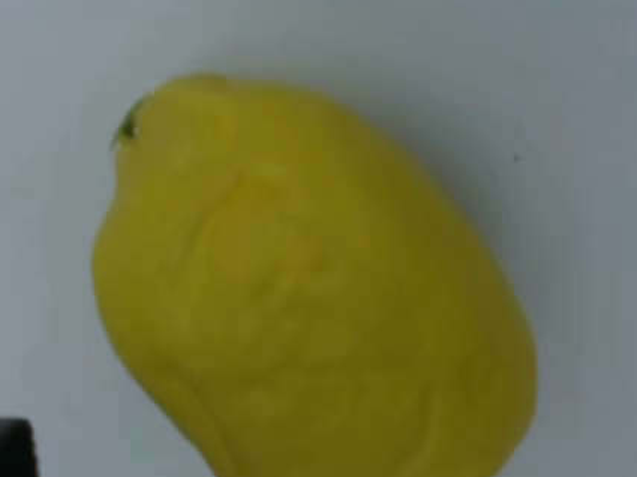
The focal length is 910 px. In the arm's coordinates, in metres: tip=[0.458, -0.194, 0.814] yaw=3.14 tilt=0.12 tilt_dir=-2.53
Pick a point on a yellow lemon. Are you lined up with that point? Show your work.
Yellow lemon: at (309, 315)
Spot straight below the gripper: (320, 363)
Gap right in the image ≈ -0.001 m
Gap up in the image ≈ 0.007 m
Image right, in the arm's axes = (cos(yaw), sin(yaw)) = (cos(3.14), sin(3.14)) = (-1.000, 0.002)
Image up, in the arm's axes = (-sin(yaw), cos(yaw)) = (-0.002, -1.000)
Move = gap right × image right + gap up × image up = -0.001 × (-1.000, 0.002) + 0.007 × (-0.002, -1.000) = (0.001, -0.007) m
New position = tip + move = (0.458, -0.194) + (0.001, -0.007) = (0.459, -0.201) m
Distance to move = √(0.001² + (-0.007)²) = 0.007 m
Lined up (within 0.02 m)? 0.007 < 0.02, so yes
